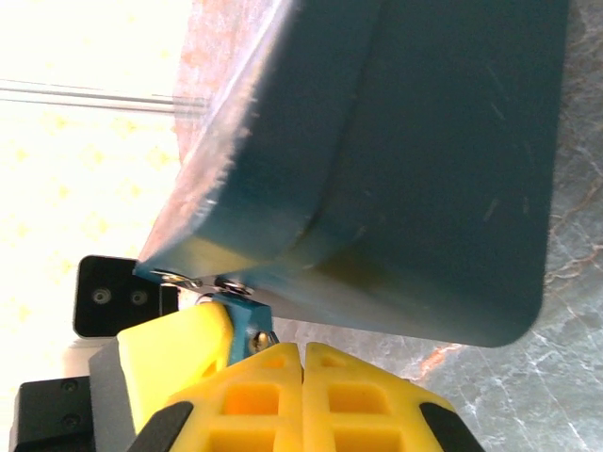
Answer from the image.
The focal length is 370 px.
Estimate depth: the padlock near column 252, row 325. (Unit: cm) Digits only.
11.5
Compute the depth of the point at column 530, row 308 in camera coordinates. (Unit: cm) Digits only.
8.5
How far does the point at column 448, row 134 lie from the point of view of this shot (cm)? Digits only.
7.7
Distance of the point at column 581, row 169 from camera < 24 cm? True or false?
true
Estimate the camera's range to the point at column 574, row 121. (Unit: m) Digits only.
0.119
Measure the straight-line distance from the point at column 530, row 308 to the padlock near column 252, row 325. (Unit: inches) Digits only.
3.0
